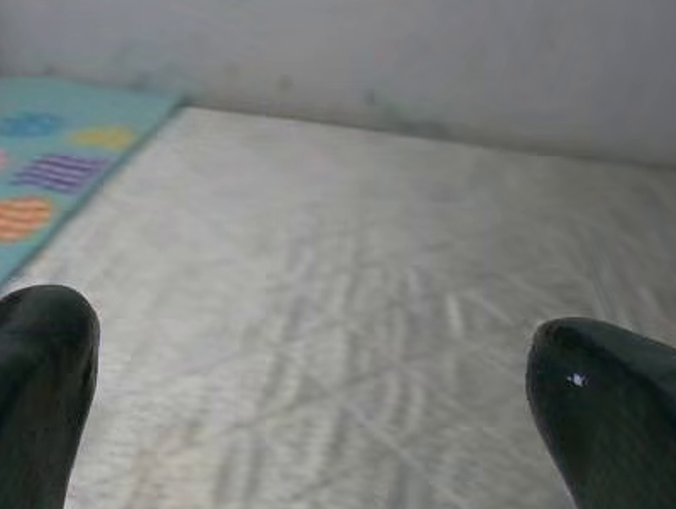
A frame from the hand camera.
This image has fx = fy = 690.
What distance separates the point at 603,436 from the camera in centimetres? approx. 8.5 cm
Given 30 cm, is the point at 365,313 nearer the camera than that? Reply YES or NO. NO
Kindly provide the distance between the point at 236,301 and the point at 248,272. Use centimetres. approx. 7.3 cm
Estimate how far from the lens the point at 319,479 is. Use centimetres. approx. 60.5 cm
which of the point at 236,301 and the point at 626,346 does the camera see from farther away the point at 236,301
